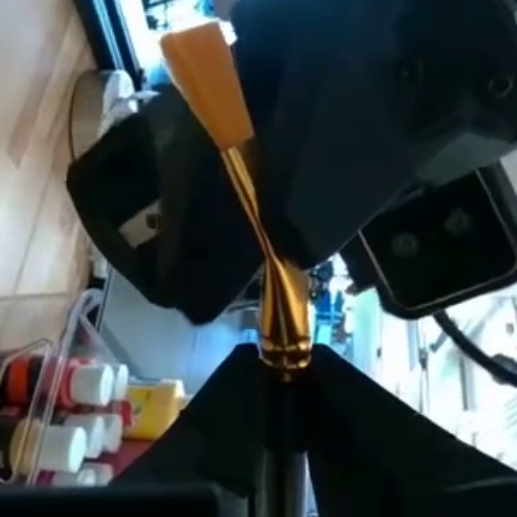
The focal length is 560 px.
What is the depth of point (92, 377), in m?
0.374
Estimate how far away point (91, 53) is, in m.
0.593
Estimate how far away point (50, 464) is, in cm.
32.5
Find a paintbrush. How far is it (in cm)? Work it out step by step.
Pixel: (197, 50)
Endpoints: (190, 29), (300, 366)
Size in pixels = sqrt((300 - 190)^2 + (366 - 29)^2) = 354 px
Real size ≈ 5.6 cm
Depth = focal length * real size / size in pixels = 560 * 5.6 / 354 = 8.9 cm
